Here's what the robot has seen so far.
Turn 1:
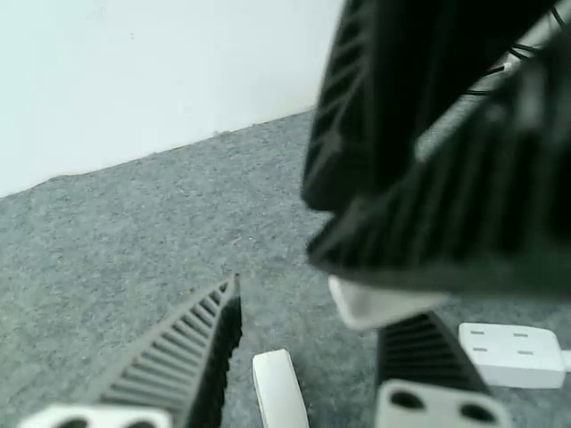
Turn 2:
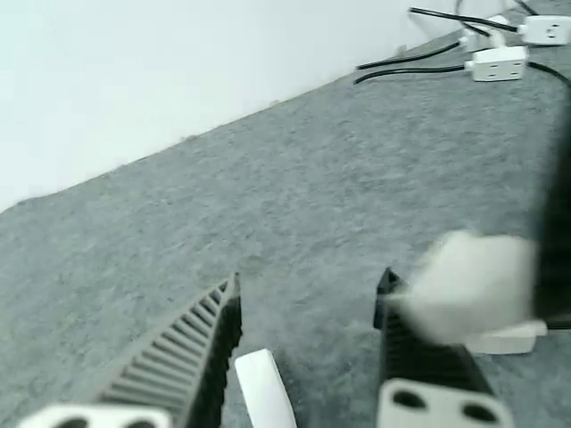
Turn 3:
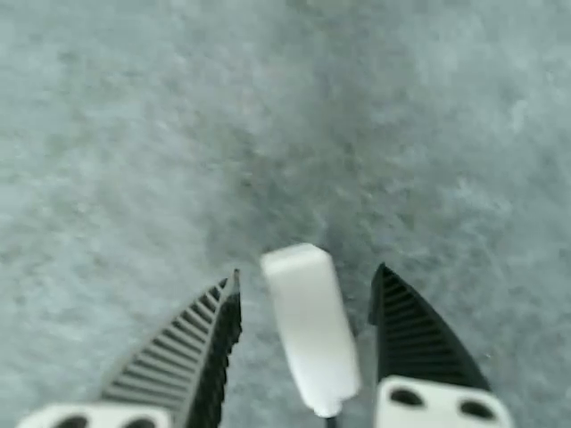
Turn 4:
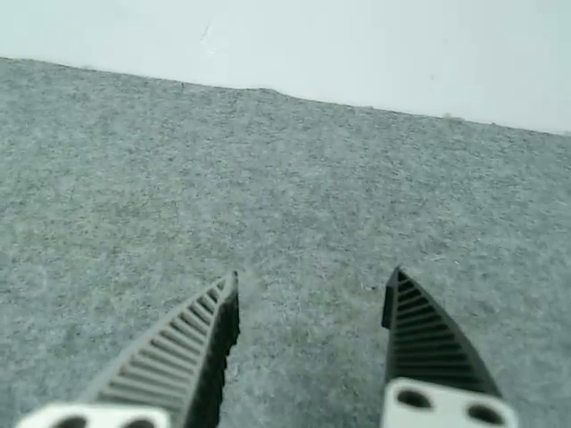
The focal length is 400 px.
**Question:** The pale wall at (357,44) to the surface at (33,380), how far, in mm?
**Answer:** 347 millimetres

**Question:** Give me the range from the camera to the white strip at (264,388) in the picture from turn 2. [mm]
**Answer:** 206 millimetres

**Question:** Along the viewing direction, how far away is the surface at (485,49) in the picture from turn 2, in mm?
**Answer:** 494 millimetres

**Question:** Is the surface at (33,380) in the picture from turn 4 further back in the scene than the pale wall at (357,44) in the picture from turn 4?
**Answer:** No

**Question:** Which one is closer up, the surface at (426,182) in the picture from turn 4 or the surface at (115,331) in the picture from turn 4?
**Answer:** The surface at (115,331) in the picture from turn 4

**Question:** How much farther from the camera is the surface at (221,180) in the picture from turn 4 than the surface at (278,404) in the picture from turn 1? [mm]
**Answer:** 109 millimetres

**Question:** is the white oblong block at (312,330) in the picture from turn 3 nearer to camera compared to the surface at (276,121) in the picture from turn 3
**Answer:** Yes

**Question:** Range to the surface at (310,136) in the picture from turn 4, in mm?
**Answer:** 360 millimetres

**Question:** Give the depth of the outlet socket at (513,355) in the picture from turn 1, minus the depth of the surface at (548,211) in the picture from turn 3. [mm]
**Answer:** 70 millimetres

